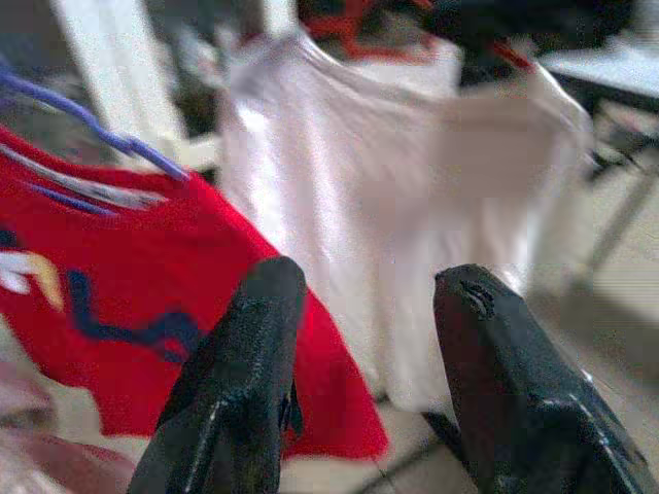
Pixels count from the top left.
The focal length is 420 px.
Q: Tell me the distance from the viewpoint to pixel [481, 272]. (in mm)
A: 87 millimeters
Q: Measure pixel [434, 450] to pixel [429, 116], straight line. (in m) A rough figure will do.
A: 0.79 meters
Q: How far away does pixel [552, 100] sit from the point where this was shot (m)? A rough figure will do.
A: 0.29 meters
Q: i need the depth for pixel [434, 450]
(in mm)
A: 901 millimeters
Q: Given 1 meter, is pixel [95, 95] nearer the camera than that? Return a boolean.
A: true
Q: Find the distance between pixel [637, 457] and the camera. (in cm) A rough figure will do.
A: 6 centimeters
